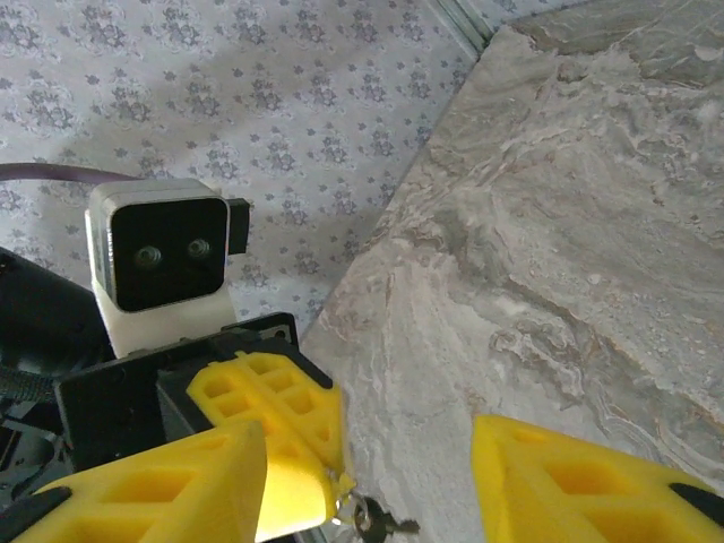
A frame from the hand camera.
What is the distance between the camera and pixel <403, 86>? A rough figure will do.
71 cm
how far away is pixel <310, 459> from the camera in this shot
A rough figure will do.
13 cm
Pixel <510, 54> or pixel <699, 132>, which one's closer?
pixel <699, 132>
